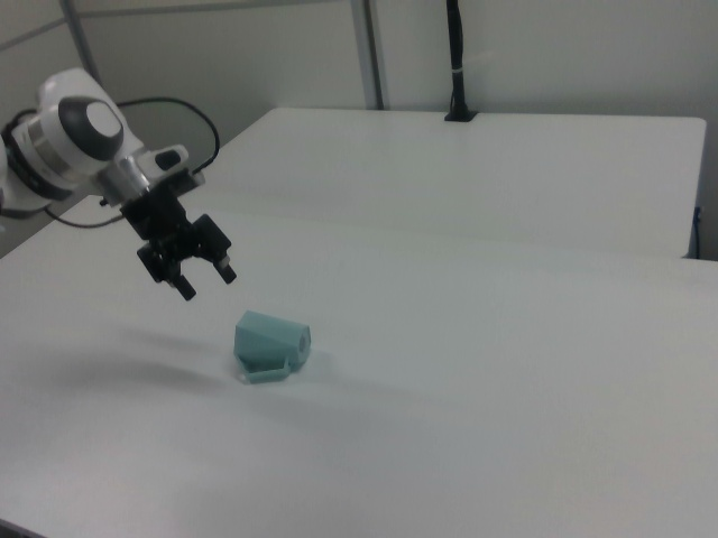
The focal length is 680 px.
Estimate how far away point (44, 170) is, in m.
0.82
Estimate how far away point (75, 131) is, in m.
0.81
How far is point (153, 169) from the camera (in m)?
0.93
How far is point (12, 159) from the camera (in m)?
0.82
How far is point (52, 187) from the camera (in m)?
0.84
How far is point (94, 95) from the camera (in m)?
0.90
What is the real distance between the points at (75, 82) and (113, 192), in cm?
14.8
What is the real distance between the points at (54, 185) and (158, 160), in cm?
14.7
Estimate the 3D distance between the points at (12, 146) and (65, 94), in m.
0.09
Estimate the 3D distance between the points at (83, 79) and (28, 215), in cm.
19.3
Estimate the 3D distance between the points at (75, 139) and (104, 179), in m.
0.12
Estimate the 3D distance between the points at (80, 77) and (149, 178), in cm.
15.5
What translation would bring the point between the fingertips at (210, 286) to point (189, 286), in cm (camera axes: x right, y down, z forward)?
-3.8, 0.1, 2.3
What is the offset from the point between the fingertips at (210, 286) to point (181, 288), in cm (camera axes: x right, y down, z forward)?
-4.6, 0.4, 1.0
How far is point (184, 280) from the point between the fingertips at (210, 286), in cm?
4.8
